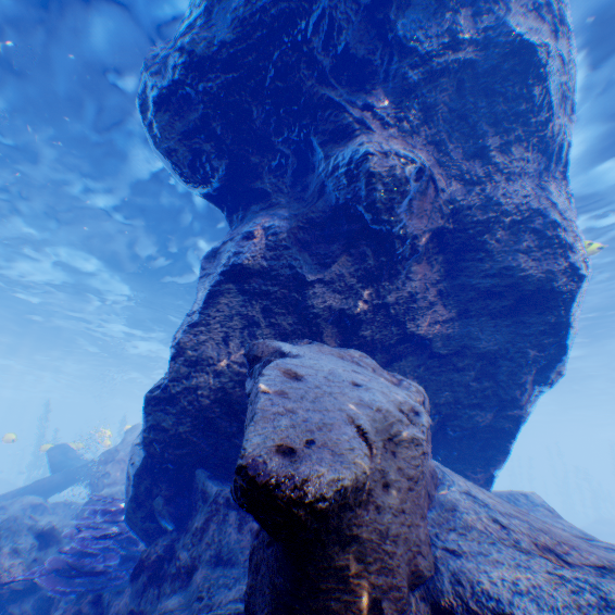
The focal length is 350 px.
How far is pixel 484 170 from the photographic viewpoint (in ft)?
17.8

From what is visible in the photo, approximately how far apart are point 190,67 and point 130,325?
23328 millimetres

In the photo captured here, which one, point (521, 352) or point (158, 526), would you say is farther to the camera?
point (521, 352)

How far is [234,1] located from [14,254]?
58.9 feet

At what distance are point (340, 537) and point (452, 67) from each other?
6.03 m

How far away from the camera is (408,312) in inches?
210

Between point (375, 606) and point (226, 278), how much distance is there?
399 centimetres

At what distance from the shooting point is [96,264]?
1704 cm

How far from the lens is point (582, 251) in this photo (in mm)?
5571

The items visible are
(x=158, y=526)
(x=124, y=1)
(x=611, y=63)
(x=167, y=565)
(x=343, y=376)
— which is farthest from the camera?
(x=611, y=63)

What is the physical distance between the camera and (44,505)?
37.1 feet

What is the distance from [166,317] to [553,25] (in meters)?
22.5

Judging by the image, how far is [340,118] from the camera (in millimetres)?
5025

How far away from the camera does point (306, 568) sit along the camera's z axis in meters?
1.74

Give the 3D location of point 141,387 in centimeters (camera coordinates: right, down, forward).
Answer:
(-2255, 1088, 4599)

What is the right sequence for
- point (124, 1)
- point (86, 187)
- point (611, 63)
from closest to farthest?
1. point (124, 1)
2. point (611, 63)
3. point (86, 187)

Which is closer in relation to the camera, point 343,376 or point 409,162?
point 343,376

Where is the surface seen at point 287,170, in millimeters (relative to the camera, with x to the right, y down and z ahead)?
(-346, -2262, 5787)

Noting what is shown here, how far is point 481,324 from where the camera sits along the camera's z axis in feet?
18.7

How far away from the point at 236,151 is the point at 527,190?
14.9 ft

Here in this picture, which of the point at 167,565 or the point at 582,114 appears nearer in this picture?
the point at 167,565

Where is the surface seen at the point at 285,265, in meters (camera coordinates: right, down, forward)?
(-0.33, -0.59, 4.94)

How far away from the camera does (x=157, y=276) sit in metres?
17.9
